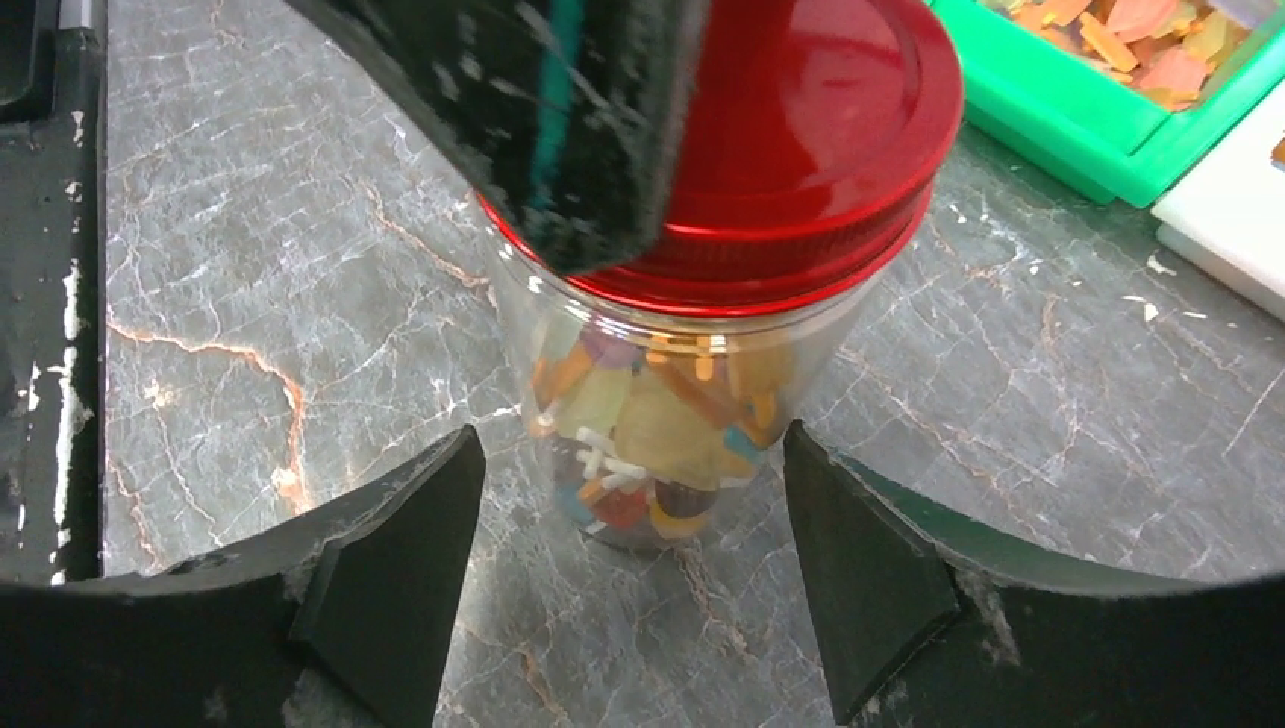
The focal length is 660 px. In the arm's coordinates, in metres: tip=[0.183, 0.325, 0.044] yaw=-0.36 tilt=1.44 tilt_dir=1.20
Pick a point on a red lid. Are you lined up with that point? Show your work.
Red lid: at (828, 99)
Spot straight below the gripper: (632, 439)
Gap right in the picture ≈ 0.013 m
Gap up in the picture ≈ 0.002 m
Picture right, in the arm's axes = (cos(yaw), sin(yaw)) = (cos(-0.36), sin(-0.36)) = (0.936, -0.352)
Picture up, in the arm's axes = (-sin(yaw), cos(yaw)) = (0.352, 0.936)
Move = gap right × picture right + gap up × picture up = 0.013 × (0.936, -0.352) + 0.002 × (0.352, 0.936) = (0.013, -0.003) m
New position = tip + move = (0.183, 0.325) + (0.013, -0.003) = (0.196, 0.322) m
Length of the move = √(0.013² + (-0.003)²) = 0.013 m
Lined up (within 0.02 m)? 0.013 < 0.02, so yes
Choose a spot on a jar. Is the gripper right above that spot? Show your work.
Jar: at (672, 348)
Spot straight below the gripper: (632, 439)
Gap right in the picture ≈ -0.002 m
Gap up in the picture ≈ -0.018 m, after correcting for the viewing angle (in raw pixels, the point is above the landing spot)
Picture right, in the arm's axes = (cos(yaw), sin(yaw)) = (cos(-0.36), sin(-0.36)) = (0.936, -0.352)
Picture up, in the arm's axes = (-sin(yaw), cos(yaw)) = (0.352, 0.936)
Move = gap right × picture right + gap up × picture up = -0.002 × (0.936, -0.352) + (-0.018) × (0.352, 0.936) = (-0.008, -0.016) m
New position = tip + move = (0.183, 0.325) + (-0.008, -0.016) = (0.175, 0.309) m
Length of the move = √((-0.008)² + (-0.016)²) = 0.018 m
Lined up (within 0.02 m)? 0.018 < 0.02, so yes
